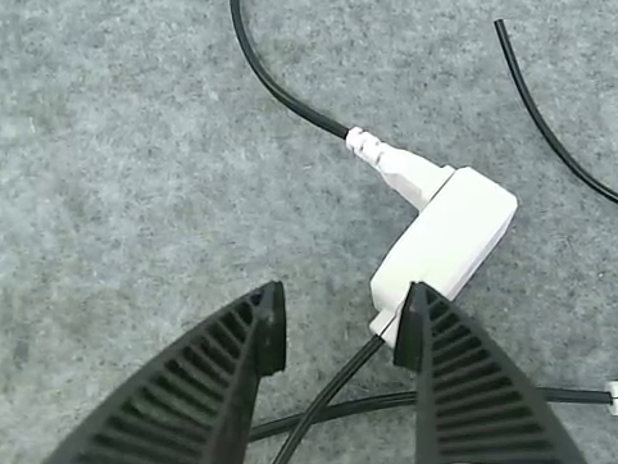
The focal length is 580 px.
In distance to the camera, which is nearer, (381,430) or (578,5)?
(381,430)

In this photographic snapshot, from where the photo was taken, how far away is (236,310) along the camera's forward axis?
118 millimetres

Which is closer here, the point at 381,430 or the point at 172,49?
the point at 381,430

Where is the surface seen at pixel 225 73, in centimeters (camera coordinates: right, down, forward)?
(-3.1, -5.8, 21.0)

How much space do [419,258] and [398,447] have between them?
5.7 cm

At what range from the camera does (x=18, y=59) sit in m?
0.213

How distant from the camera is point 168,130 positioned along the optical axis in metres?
0.204

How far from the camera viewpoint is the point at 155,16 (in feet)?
0.715

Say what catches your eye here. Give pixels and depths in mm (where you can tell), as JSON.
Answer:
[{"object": "white two-prong plug", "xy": [449, 232], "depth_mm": 164}, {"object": "black cable", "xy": [254, 58]}]

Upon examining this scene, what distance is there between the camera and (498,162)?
7.98 inches

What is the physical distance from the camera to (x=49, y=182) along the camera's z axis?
19.9 centimetres

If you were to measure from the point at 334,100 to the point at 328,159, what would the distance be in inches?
0.93

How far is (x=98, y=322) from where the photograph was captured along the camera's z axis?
0.186 meters

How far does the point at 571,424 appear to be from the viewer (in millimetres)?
177

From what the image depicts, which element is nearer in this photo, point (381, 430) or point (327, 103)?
point (381, 430)

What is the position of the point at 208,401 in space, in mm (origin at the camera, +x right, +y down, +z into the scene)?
(-16, 27, 94)

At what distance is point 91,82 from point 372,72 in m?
0.102

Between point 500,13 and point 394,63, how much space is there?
48 millimetres
